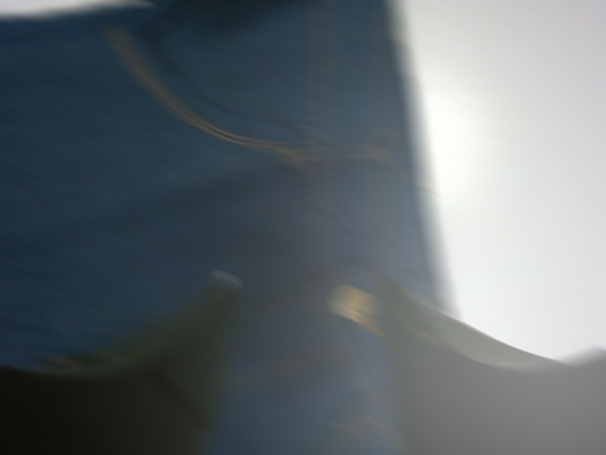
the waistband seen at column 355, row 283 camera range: 23.1 centimeters
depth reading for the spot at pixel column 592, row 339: 22.9 centimeters
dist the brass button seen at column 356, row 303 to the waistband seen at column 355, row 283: 1.3 centimeters
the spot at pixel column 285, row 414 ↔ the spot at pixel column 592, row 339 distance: 20.5 centimeters
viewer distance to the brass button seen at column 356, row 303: 23.1 centimeters
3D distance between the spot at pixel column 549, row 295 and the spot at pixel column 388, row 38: 18.8 centimeters
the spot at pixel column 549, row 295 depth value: 22.6 centimeters
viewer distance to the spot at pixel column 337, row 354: 23.5 centimeters
